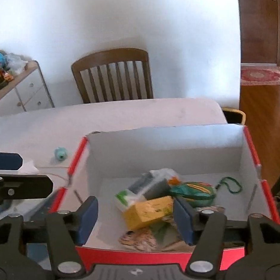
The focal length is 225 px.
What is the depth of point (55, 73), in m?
1.385
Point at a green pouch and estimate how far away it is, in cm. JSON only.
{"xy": [194, 191], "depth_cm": 32.1}
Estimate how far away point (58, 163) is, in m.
0.522
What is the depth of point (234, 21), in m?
1.034
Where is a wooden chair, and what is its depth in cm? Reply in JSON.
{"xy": [112, 76], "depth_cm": 127.6}
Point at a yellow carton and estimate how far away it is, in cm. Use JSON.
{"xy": [148, 212], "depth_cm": 31.2}
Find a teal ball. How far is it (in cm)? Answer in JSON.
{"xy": [60, 154], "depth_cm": 51.9}
